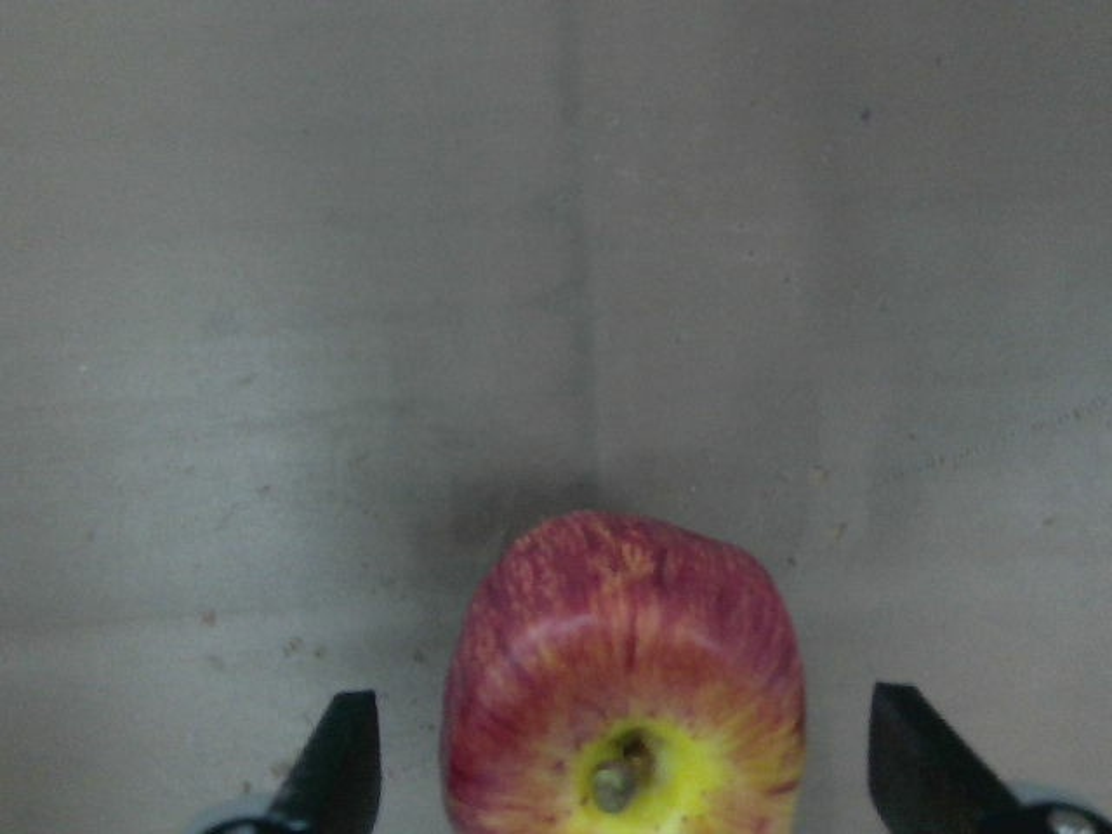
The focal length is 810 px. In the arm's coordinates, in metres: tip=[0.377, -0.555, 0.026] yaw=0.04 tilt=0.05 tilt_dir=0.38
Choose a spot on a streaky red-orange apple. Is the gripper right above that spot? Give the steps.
Streaky red-orange apple: pixel (628, 695)
Going straight down, the gripper lands at: (619, 710)
Gap right in the picture ≈ -0.003 m
Gap up in the picture ≈ 0.021 m
Picture right, in the arm's axes = (cos(yaw), sin(yaw)) = (cos(0.04), sin(0.04)) = (0.999, 0.040)
Picture up, in the arm's axes = (-sin(yaw), cos(yaw)) = (-0.040, 0.999)
Move = gap right × picture right + gap up × picture up = -0.003 × (0.999, 0.040) + 0.021 × (-0.040, 0.999) = (-0.004, 0.021) m
New position = tip + move = (0.377, -0.555) + (-0.004, 0.021) = (0.373, -0.534) m
Length of the move = √((-0.004)² + 0.021²) = 0.021 m
Lined up (within 0.02 m)? 0.021 ≥ 0.02, so no
